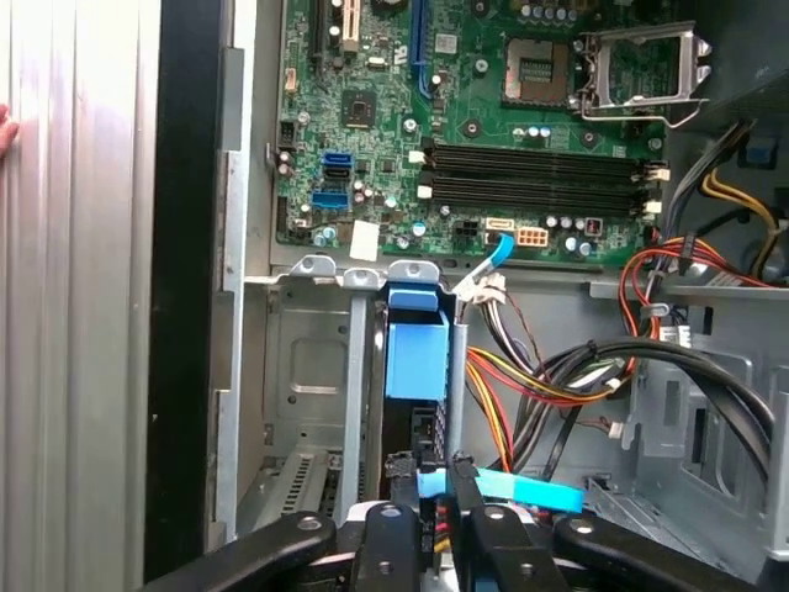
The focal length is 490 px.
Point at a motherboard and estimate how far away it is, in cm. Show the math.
Location: (434, 128)
Edges: (279, 123), (663, 134)
Size in the image = √((663 - 279)² + (134 - 123)²) = 384 px
Actual size ≈ 24.4 cm
Depth = focal length × actual size / size in the image = 490 × 24.4 / 384 = 31.1 cm
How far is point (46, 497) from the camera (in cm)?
32.2
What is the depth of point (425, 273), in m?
0.167
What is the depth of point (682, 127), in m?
0.314
